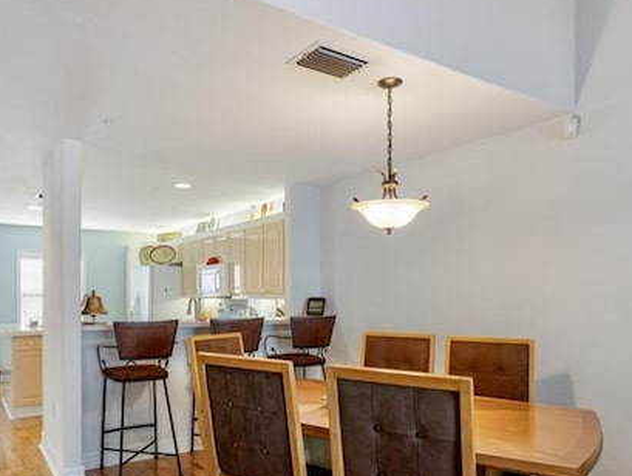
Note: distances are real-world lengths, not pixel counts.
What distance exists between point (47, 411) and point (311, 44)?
3.40m

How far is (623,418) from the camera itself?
2817 mm

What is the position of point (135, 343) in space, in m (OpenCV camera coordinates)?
(-1.27, 0.74, 3.23)

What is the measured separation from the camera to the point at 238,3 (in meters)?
1.91

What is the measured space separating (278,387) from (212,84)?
5.26ft

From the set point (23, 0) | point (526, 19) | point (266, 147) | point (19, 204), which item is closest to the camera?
point (23, 0)

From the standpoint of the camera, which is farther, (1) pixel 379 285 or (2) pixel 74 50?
(1) pixel 379 285

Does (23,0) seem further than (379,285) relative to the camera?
No

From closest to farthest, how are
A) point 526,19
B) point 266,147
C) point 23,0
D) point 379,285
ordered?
point 23,0
point 526,19
point 266,147
point 379,285

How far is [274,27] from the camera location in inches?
81.4

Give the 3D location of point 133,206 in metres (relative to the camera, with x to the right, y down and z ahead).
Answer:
(-2.31, -0.39, 6.00)

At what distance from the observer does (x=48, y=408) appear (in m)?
3.56

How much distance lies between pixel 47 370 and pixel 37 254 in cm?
446

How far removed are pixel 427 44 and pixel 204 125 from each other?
142 cm

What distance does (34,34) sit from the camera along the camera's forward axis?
2.02 metres

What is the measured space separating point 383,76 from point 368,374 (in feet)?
5.19

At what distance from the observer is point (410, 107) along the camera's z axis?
3.03 meters

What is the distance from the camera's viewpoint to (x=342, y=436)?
169cm

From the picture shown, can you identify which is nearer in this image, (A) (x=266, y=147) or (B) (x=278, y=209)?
(A) (x=266, y=147)

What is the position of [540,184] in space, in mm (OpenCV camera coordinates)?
(1398, -320, 3353)

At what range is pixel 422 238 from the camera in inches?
159

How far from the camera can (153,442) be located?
3.65 m

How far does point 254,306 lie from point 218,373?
414cm
